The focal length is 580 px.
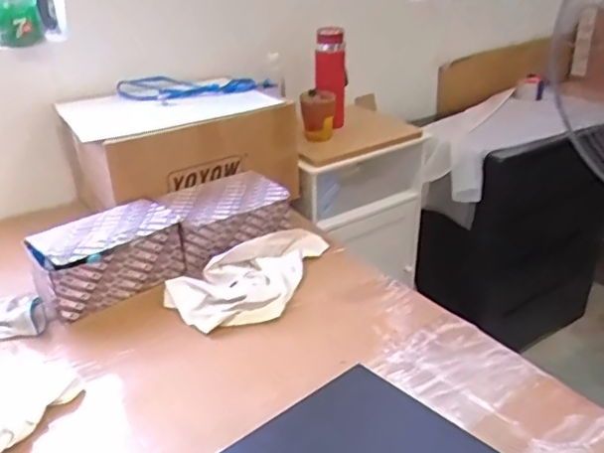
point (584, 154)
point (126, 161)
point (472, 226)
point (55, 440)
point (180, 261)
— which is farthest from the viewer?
point (472, 226)

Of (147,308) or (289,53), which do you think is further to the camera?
(289,53)

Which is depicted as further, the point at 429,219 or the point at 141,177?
the point at 429,219

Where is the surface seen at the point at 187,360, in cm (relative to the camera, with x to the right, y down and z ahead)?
(-18.1, 21.1, 91.7)

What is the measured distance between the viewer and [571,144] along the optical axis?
1541 mm

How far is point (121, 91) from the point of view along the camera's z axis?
140.2cm

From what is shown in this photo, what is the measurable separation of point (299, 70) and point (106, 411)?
1.14 metres

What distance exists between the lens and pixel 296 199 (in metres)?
1.51

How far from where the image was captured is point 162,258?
1.09 m

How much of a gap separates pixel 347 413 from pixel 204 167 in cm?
72.4

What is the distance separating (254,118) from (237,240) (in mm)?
304

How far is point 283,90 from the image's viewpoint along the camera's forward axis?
167.7 cm

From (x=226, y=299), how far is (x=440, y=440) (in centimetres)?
44.5

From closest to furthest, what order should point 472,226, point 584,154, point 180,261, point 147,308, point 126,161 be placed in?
point 147,308 → point 180,261 → point 126,161 → point 584,154 → point 472,226

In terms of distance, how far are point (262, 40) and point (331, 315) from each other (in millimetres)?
892

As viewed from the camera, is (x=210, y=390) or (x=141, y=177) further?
(x=141, y=177)

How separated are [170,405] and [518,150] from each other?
1.32 meters

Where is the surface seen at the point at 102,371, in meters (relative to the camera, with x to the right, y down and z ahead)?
(-0.306, 0.222, 0.893)

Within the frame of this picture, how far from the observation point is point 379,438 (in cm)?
68.4

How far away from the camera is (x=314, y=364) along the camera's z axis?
0.91 meters

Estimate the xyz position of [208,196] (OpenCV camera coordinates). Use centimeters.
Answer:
(-19.2, -6.2, 118.6)

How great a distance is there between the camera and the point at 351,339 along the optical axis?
3.309 feet

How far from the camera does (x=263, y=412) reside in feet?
2.71
